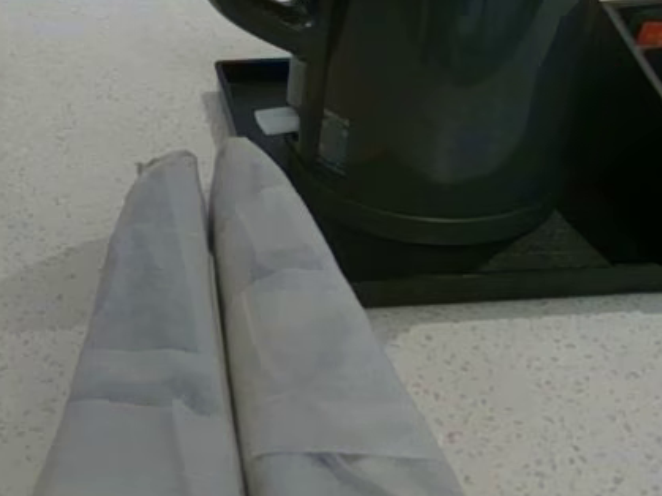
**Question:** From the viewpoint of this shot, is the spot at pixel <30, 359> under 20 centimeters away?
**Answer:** No

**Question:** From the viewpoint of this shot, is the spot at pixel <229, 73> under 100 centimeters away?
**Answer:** Yes

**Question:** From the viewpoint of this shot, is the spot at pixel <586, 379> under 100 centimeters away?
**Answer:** Yes

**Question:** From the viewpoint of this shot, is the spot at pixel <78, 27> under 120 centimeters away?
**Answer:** Yes

